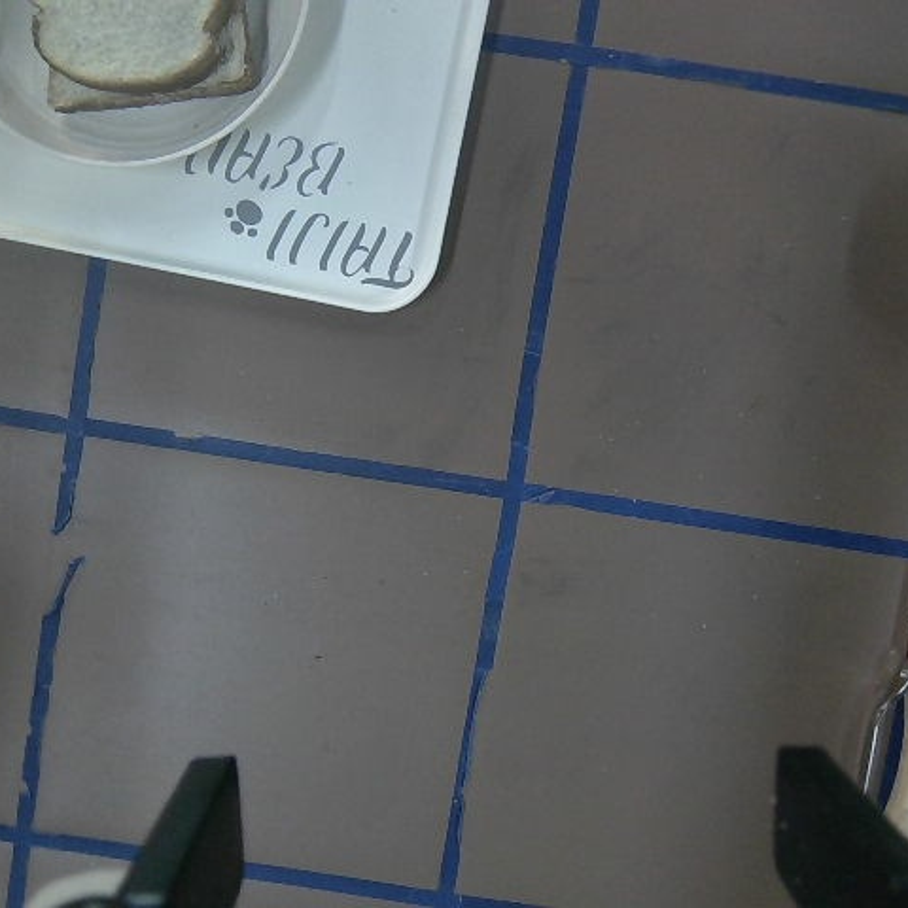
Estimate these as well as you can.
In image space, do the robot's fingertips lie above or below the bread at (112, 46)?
below
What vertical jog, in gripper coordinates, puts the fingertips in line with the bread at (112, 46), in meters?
up 0.237 m
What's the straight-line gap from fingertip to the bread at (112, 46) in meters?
approximately 0.424 m
